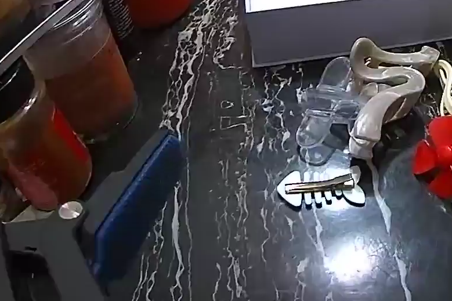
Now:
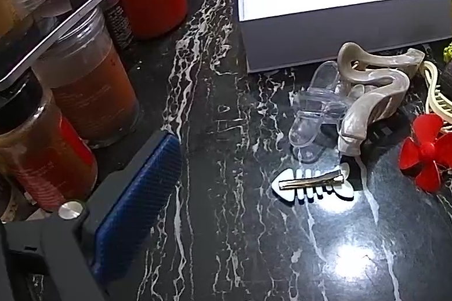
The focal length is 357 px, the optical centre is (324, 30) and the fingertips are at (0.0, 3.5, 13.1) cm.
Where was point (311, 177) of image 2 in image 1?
[319, 181]
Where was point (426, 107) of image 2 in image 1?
[441, 108]
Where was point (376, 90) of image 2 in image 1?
[390, 90]
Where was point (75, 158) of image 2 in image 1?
[68, 154]
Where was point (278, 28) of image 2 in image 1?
[286, 21]
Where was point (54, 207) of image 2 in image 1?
[49, 206]
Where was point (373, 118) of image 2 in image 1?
[387, 119]
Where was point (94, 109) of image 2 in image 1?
[89, 102]
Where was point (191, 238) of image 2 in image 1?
[190, 243]
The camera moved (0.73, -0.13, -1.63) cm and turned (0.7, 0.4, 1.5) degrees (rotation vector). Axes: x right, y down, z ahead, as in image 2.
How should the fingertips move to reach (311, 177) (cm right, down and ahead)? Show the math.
Same point in image 1: (319, 181)
Lens distortion: too large to triangulate
Estimated depth ≈ 23.3 cm
Right of the camera ≈ -0.9 cm
Down from the camera ≈ 10.3 cm
From the fingertips = (right, down, depth) − fingertips = (-0.9, 10.3, 23.3) − (0.0, 3.5, 13.1) = (-0.9, 6.8, 10.2) cm
Would the fingertips close on that exact spot? no
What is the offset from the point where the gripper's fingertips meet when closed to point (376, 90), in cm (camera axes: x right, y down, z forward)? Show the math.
Same point in image 1: (390, 90)
Lens distortion: too large to triangulate
Estimated depth ≈ 25.8 cm
Right of the camera ≈ 3.8 cm
Down from the camera ≈ 4.5 cm
From the fingertips = (right, down, depth) − fingertips = (3.8, 4.5, 25.8) − (0.0, 3.5, 13.1) = (3.8, 1.0, 12.7) cm
Would the fingertips close on that exact spot? no
